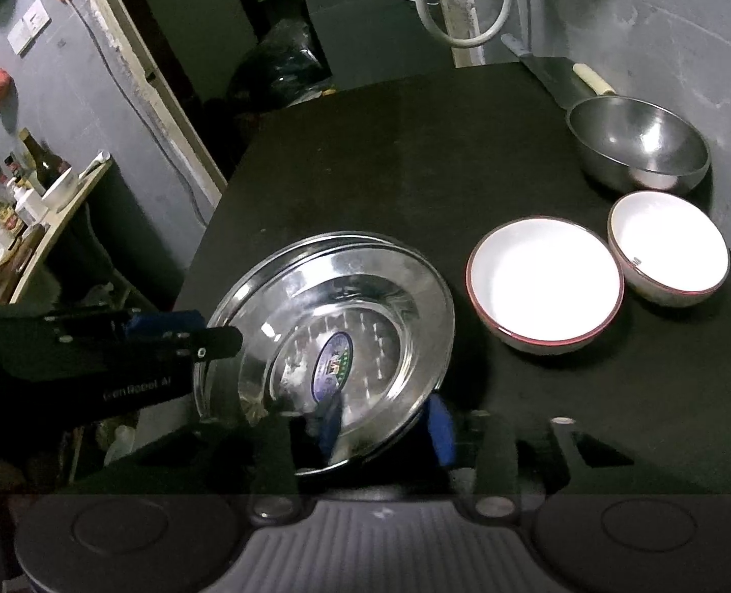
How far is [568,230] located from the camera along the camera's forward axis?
197mm

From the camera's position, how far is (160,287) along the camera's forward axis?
1.264 m

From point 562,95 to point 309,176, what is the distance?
0.311 m

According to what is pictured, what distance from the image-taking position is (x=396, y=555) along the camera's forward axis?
0.141 feet

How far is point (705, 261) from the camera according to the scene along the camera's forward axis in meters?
0.162

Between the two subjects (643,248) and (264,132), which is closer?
(643,248)

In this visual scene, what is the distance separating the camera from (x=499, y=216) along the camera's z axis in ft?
0.889

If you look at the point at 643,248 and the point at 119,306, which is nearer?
the point at 643,248

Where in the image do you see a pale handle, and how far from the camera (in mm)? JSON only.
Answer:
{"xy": [590, 78], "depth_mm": 344}

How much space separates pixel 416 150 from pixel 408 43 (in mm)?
856

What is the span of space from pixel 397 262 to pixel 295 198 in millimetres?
201

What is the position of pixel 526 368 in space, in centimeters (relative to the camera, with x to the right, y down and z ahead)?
(9.1, 4.1, 19.6)

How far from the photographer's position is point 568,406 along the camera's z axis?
0.175 meters

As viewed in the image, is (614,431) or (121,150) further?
(121,150)

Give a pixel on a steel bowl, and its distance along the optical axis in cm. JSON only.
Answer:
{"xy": [640, 141], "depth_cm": 23.6}

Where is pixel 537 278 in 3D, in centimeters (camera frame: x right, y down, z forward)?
(9.4, -1.0, 19.1)

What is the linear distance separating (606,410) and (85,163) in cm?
126.4

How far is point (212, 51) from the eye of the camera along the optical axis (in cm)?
142.2

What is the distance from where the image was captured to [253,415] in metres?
0.193
